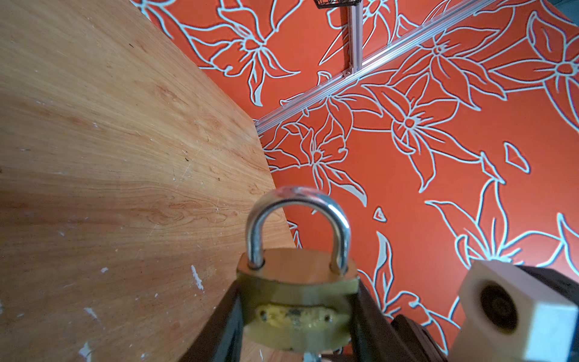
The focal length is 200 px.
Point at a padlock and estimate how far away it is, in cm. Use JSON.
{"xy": [298, 285], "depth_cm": 7.2}
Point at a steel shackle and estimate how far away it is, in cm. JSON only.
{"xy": [288, 195], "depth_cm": 7.0}
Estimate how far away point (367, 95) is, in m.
0.690
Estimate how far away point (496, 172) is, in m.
0.538
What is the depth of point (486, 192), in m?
0.536
